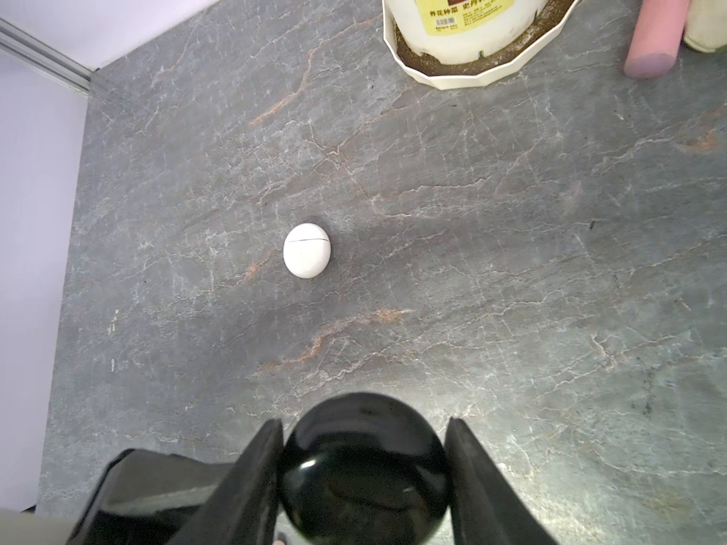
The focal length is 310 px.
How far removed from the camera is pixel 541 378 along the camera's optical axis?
22.0cm

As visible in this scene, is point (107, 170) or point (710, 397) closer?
point (710, 397)

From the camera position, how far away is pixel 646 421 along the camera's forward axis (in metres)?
0.195

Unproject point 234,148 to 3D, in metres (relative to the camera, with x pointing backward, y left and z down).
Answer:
(-0.374, 0.161, -0.144)

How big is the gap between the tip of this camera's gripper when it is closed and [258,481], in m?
0.034

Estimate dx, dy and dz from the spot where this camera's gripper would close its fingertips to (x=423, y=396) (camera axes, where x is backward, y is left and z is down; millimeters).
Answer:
(-155, -49, 45)

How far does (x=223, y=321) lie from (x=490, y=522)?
0.341 meters

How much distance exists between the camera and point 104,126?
51.4 cm

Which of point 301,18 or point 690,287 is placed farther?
point 301,18

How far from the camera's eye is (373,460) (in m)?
0.078

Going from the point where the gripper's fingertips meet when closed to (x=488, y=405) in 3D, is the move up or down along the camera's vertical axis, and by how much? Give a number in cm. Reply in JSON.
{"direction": "down", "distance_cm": 4.4}

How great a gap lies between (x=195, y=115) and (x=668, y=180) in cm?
50.3

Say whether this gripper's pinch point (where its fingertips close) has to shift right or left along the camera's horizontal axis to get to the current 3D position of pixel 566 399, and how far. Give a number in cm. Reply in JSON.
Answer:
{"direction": "right", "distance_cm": 13.9}

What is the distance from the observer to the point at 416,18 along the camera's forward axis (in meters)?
0.229

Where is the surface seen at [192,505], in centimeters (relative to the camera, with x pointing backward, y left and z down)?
(-11.1, 6.2, 7.8)

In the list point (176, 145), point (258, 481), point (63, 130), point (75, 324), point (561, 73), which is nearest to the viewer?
point (258, 481)

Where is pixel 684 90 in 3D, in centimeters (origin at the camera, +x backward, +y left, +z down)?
(-20.3, -21.4, -11.3)

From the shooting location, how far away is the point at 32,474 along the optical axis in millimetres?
484

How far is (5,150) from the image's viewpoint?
0.486 metres

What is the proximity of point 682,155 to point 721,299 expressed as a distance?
0.289ft

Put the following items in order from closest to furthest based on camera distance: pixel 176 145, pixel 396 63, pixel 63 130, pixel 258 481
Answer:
pixel 258 481 → pixel 396 63 → pixel 176 145 → pixel 63 130

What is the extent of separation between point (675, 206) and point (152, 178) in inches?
22.40

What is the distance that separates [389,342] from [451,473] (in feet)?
0.590

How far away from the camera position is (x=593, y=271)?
0.214 metres

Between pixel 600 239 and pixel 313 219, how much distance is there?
0.240m

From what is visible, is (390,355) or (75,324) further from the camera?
(75,324)

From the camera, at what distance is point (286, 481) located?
82 millimetres
